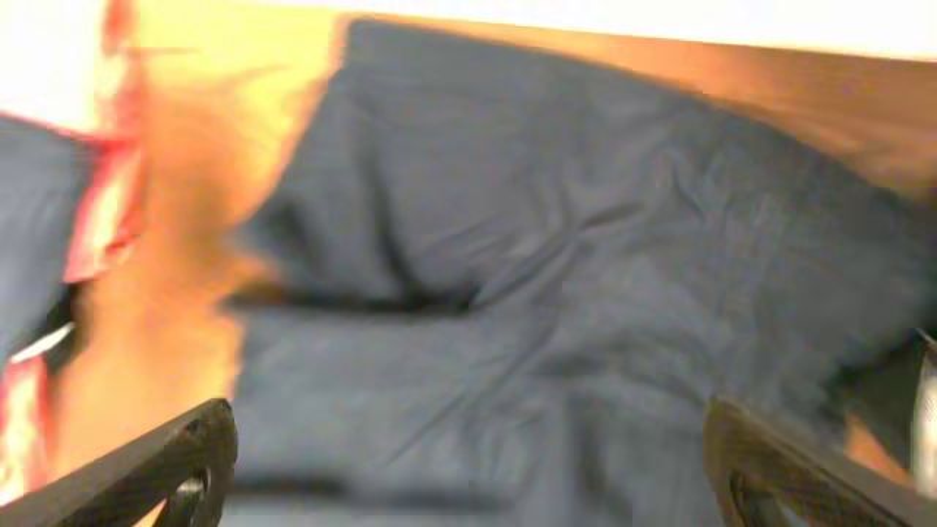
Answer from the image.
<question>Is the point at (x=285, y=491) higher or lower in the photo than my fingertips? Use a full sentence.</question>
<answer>The point at (x=285, y=491) is lower in the photo.</answer>
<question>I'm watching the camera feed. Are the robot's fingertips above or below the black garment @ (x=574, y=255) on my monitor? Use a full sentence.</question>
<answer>In the shot, the robot's fingertips are below the black garment @ (x=574, y=255).</answer>
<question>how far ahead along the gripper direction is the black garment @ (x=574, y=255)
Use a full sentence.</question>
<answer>In the pointing direction, the distance still to close between the jaws and the black garment @ (x=574, y=255) is 10.7 inches.</answer>
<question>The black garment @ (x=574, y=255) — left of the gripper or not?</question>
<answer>No</answer>
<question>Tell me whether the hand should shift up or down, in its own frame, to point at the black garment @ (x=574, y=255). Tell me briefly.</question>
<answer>The gripper should go down.</answer>
